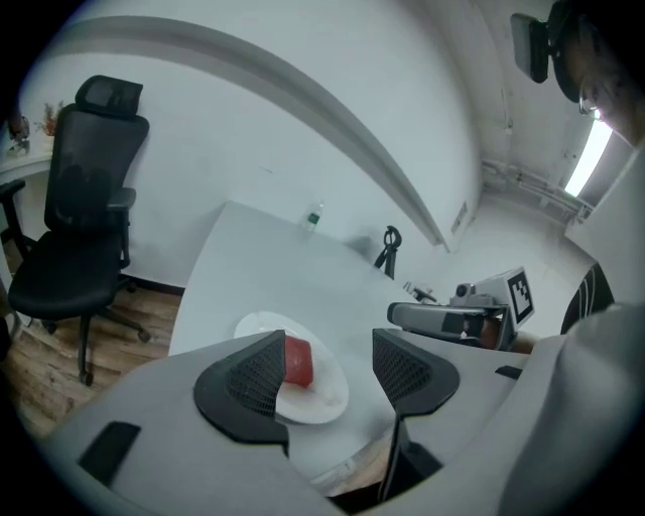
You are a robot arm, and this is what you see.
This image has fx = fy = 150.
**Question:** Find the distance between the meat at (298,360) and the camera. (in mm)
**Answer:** 165

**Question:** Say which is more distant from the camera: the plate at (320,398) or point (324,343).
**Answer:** point (324,343)

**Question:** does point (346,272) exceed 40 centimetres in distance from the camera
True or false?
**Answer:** True.

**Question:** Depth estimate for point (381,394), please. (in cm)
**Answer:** 18.5

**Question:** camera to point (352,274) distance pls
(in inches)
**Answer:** 25.4

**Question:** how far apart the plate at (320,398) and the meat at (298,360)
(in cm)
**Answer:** 5.5

